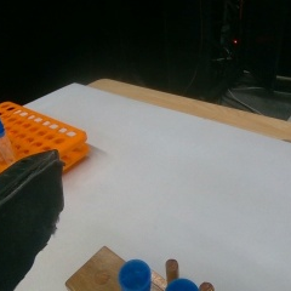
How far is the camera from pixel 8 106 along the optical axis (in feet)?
1.704

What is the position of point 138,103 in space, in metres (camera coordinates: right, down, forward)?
(-0.013, -0.090, 0.572)

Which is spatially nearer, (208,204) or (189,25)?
(208,204)

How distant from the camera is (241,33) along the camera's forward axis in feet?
6.460

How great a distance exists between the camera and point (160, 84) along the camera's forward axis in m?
1.728

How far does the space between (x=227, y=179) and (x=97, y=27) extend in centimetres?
147.2

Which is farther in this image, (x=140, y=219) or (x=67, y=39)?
(x=67, y=39)

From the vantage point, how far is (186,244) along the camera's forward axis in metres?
0.281

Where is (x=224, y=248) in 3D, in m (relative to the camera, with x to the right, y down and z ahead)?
(0.083, 0.108, 0.270)

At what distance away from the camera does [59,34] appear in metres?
1.366

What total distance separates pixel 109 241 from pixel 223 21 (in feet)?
6.566

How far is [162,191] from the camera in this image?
1.152 ft

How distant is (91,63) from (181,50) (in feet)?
1.771

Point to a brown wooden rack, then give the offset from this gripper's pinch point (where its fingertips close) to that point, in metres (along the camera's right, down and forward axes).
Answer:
(102, 274), offset (-0.045, 0.079, 0.064)

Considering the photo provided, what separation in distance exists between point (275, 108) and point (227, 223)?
1.658 meters

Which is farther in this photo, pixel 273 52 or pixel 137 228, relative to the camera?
pixel 273 52

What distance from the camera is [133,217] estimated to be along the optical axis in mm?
321

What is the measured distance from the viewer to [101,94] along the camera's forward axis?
639 millimetres
